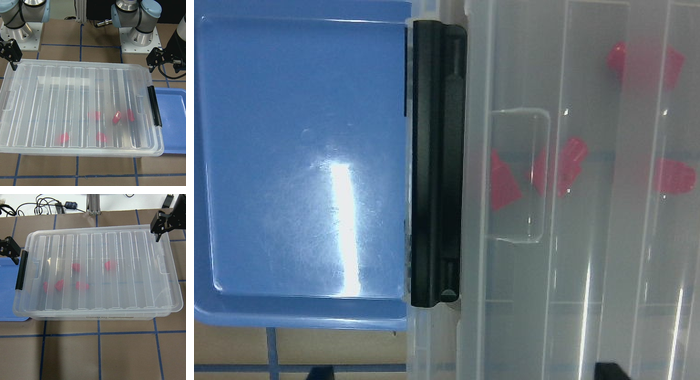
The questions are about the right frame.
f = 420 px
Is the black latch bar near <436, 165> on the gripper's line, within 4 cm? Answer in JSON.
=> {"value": false}
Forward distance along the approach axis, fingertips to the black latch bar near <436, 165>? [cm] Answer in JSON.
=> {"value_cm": 11.6}
